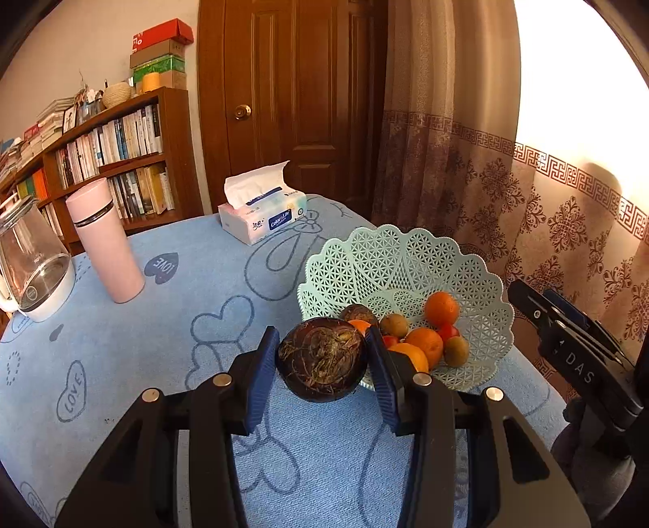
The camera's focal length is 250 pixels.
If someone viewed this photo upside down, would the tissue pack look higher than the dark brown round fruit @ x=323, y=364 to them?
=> no
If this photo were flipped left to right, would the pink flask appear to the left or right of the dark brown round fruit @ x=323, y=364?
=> right
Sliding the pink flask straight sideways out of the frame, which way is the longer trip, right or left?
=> right
